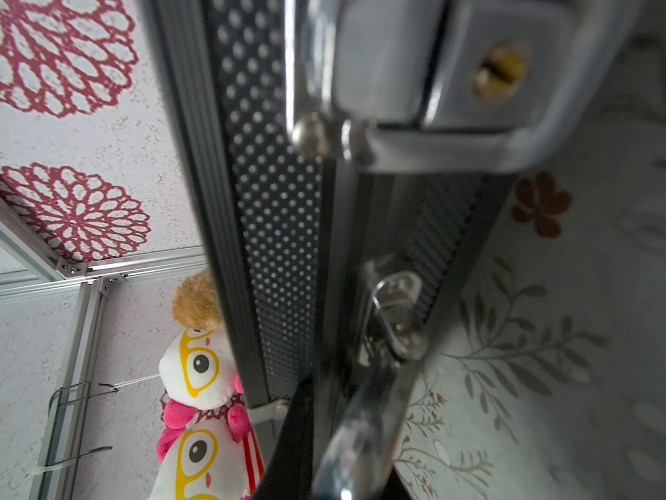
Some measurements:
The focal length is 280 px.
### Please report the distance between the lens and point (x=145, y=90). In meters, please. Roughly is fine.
0.34 meters

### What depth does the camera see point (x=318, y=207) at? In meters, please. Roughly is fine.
0.06 meters

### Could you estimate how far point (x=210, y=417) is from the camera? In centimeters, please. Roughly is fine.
39 centimeters

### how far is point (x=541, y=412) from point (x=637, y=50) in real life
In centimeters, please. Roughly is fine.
9 centimeters

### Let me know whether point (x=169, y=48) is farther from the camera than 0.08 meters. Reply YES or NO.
NO

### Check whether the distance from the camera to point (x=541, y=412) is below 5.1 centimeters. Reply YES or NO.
NO

